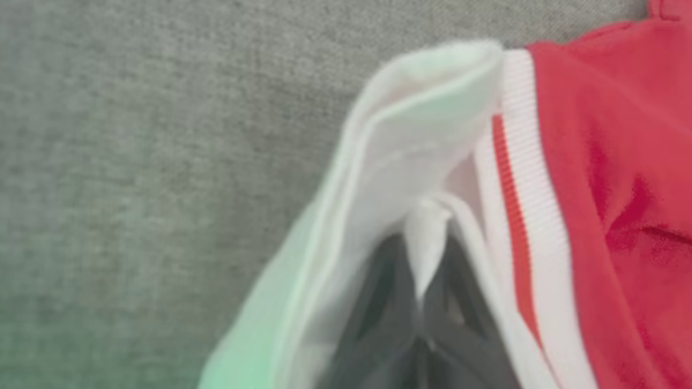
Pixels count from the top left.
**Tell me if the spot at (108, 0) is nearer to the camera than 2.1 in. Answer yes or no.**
No

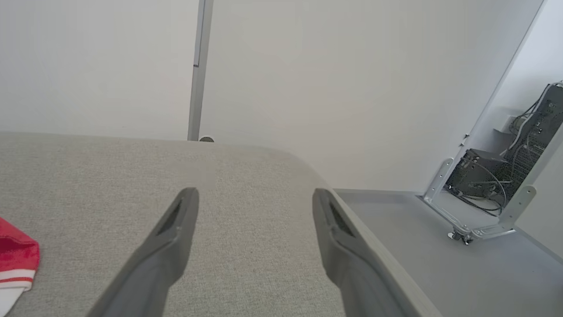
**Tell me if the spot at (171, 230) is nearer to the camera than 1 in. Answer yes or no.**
No

